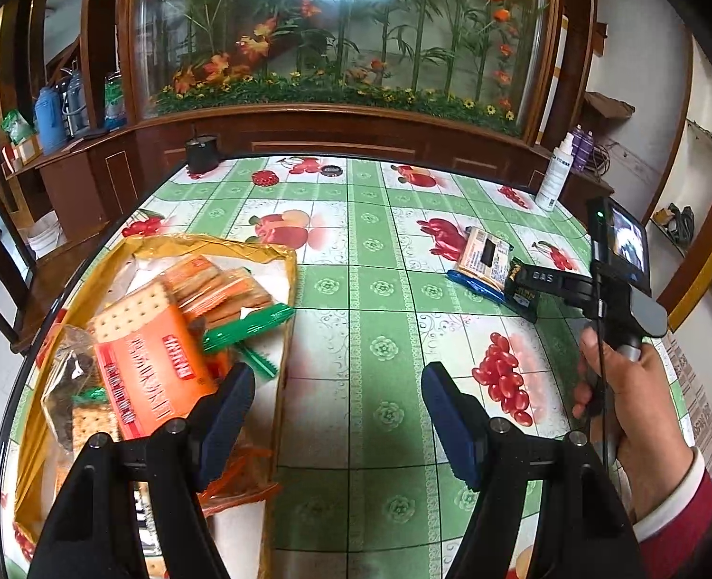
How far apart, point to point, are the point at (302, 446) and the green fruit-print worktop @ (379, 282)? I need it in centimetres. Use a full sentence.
The real-world distance between the point at (302, 446) and the green fruit-print worktop @ (379, 282) is approximately 17.2 centimetres.

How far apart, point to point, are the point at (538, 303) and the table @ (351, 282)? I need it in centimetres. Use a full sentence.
The real-world distance between the point at (538, 303) and the table @ (351, 282) is approximately 22.6 centimetres.

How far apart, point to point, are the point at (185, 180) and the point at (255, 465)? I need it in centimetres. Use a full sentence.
The real-world distance between the point at (185, 180) and the point at (255, 465) is approximately 47.0 centimetres.

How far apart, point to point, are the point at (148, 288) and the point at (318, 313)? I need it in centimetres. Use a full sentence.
The real-world distance between the point at (148, 288) and the point at (318, 313) is approximately 14.7 centimetres.

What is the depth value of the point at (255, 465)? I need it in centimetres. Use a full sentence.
Relative to the camera, the point at (255, 465) sits at a depth of 11.7 centimetres.

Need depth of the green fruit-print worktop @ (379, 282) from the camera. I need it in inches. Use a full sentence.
The green fruit-print worktop @ (379, 282) sits 11.4 inches from the camera.

